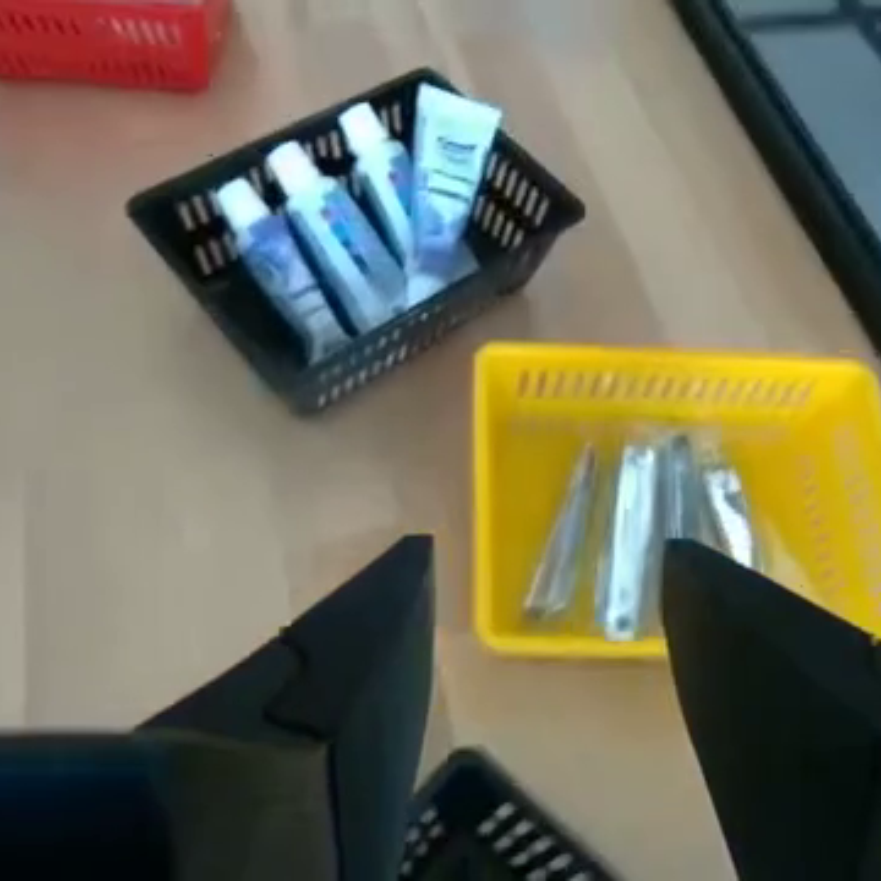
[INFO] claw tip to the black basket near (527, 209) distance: 27.5 centimetres
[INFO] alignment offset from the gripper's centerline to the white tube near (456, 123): 2.3 centimetres left, then 6.2 centimetres up
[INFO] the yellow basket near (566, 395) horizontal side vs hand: right
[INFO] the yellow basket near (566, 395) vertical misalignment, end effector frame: 3.7 centimetres down
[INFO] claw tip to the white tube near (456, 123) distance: 28.0 centimetres
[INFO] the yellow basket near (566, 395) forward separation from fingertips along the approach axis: 19.8 centimetres
